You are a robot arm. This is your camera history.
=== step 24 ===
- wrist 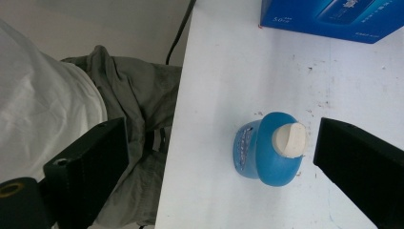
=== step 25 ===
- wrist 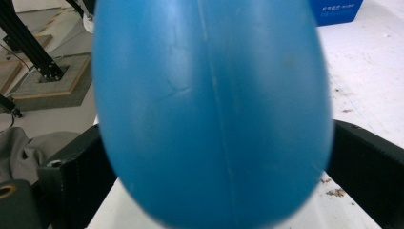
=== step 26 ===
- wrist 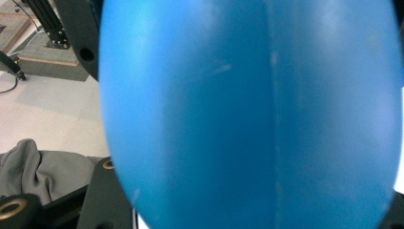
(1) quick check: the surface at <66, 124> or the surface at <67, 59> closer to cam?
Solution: The surface at <66, 124>
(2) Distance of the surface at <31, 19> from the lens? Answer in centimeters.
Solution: 157.6 cm
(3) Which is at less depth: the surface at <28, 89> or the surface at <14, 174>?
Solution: The surface at <14, 174>
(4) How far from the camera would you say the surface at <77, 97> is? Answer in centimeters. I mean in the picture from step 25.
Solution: 132.0 cm
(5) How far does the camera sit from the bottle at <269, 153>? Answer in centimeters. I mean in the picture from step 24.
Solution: 21.7 cm
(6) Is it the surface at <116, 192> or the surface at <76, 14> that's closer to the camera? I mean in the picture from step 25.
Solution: The surface at <116, 192>
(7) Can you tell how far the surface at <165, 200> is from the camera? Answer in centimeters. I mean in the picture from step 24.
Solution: 36.4 cm
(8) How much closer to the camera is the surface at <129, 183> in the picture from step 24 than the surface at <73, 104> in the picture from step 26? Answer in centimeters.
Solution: 72.4 cm
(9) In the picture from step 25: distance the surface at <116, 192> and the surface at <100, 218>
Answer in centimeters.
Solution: 2.4 cm
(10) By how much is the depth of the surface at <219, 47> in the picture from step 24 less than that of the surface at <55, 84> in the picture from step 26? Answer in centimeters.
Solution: 83.1 cm
